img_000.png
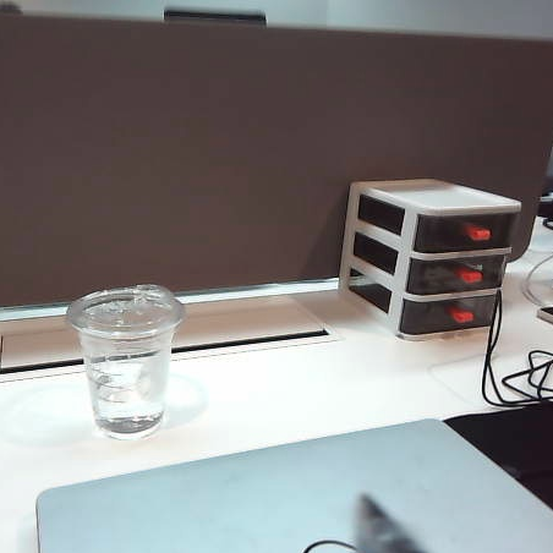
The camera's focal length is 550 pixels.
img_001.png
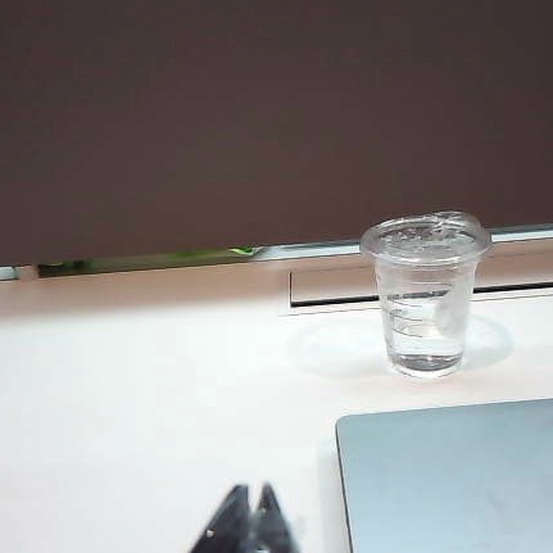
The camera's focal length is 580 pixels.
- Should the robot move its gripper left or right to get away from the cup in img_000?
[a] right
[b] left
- [a]
